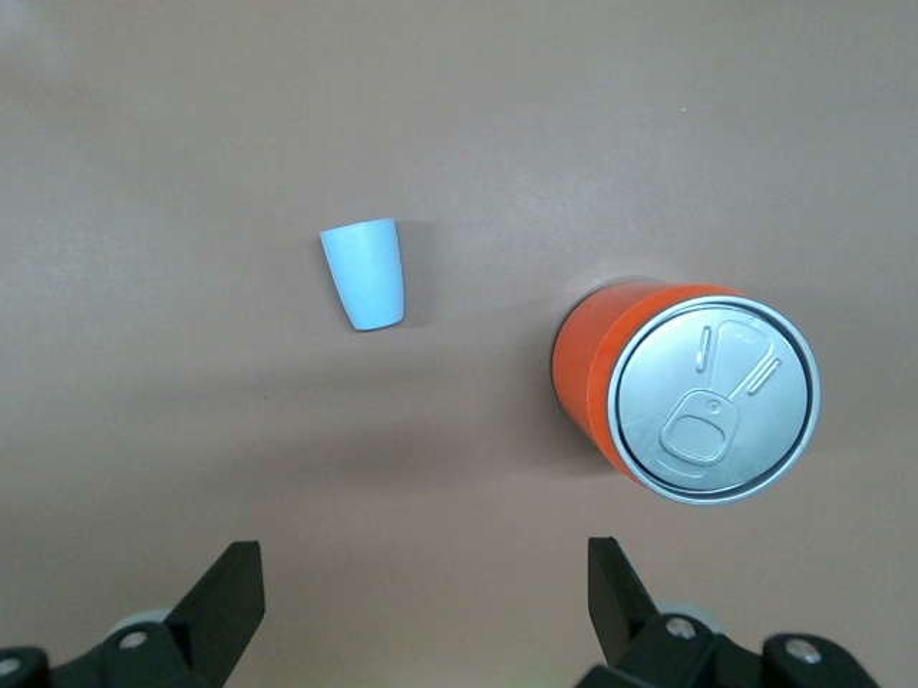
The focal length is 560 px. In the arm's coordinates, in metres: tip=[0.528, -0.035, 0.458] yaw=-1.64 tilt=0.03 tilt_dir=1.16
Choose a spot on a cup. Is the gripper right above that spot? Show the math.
Cup: pixel (362, 251)
Where the gripper would land: (459, 355)
Gap right in the picture ≈ -0.092 m
Gap up in the picture ≈ 0.112 m
Picture right, in the arm's axes = (cos(yaw), sin(yaw)) = (cos(-1.64), sin(-1.64)) = (-0.069, -0.998)
Picture up, in the arm's axes = (-sin(yaw), cos(yaw)) = (0.998, -0.069)
Move = gap right * picture right + gap up * picture up = -0.092 * (-0.069, -0.998) + 0.112 * (0.998, -0.069) = (0.118, 0.084) m
New position = tip + move = (0.528, -0.035) + (0.118, 0.084) = (0.646, 0.049) m
Length of the move = sqrt(0.118^2 + 0.084^2) = 0.145 m
Lined up (within 0.02 m)? 0.145 >= 0.02, so no
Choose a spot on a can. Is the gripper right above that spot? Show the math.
Can: pixel (690, 380)
Where the gripper would land: (459, 355)
Gap right in the picture ≈ 0.181 m
Gap up in the picture ≈ 0.004 m
Picture right, in the arm's axes = (cos(yaw), sin(yaw)) = (cos(-1.64), sin(-1.64)) = (-0.069, -0.998)
Picture up, in the arm's axes = (-sin(yaw), cos(yaw)) = (0.998, -0.069)
Move = gap right * picture right + gap up * picture up = 0.181 * (-0.069, -0.998) + 0.004 * (0.998, -0.069) = (-0.008, -0.181) m
New position = tip + move = (0.528, -0.035) + (-0.008, -0.181) = (0.520, -0.216) m
Length of the move = sqrt((-0.008)^2 + (-0.181)^2) = 0.181 m
Lined up (within 0.02 m)? 0.181 >= 0.02, so no
